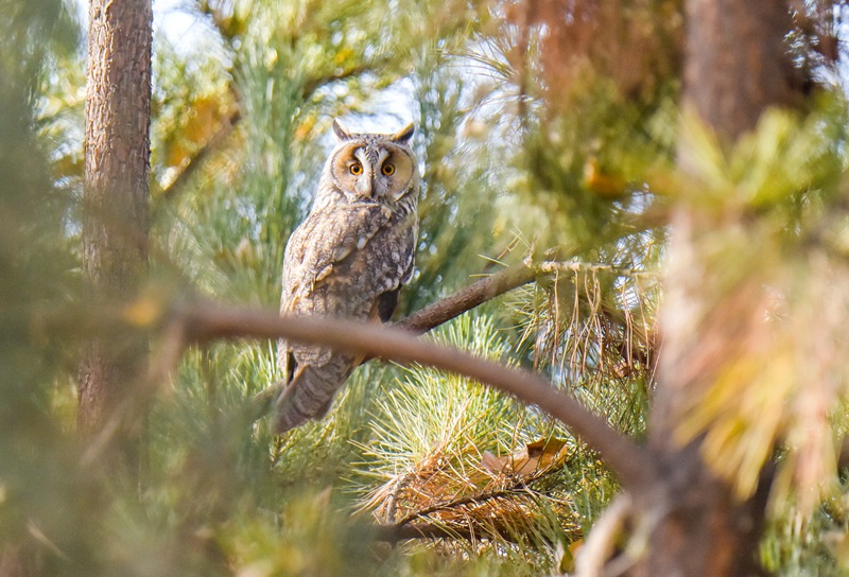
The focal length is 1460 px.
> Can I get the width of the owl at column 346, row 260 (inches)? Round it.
It's about 5 inches across.
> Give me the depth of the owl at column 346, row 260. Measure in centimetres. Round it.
About 147 centimetres from the camera.
